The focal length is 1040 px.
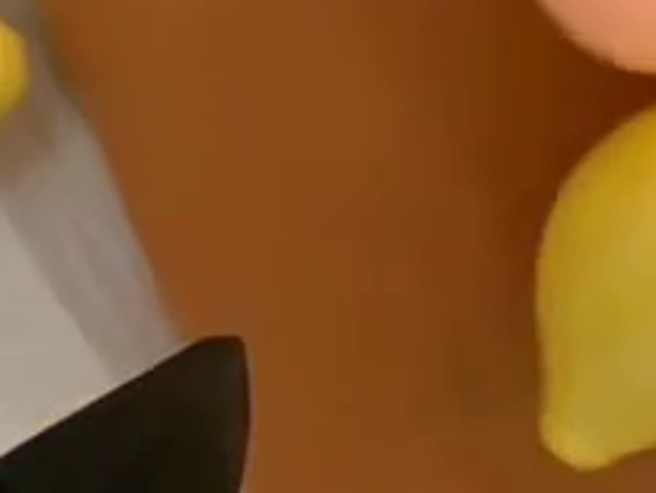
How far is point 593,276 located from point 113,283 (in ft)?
0.27

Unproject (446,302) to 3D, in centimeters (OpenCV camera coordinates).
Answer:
(2.0, 0.9, 16.8)

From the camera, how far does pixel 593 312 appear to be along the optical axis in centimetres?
13.7

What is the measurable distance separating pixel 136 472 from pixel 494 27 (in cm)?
10.1

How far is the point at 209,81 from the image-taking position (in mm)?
167

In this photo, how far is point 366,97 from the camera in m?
0.16

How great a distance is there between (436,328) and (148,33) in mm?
65

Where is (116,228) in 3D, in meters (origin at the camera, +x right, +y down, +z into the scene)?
(-0.034, -0.003, 0.178)

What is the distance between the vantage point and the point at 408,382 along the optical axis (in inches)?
6.76

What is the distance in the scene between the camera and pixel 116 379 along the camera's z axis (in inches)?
7.17

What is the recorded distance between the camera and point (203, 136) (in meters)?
0.17

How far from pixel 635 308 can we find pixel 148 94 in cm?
8.3

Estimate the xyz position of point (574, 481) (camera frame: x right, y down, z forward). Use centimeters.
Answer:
(4.1, 3.9, 17.1)

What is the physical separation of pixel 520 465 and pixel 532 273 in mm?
33

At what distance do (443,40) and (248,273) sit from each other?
0.161ft

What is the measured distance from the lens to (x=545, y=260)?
14.5 cm

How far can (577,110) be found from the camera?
15.8cm

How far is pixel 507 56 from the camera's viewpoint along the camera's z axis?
15.8 centimetres
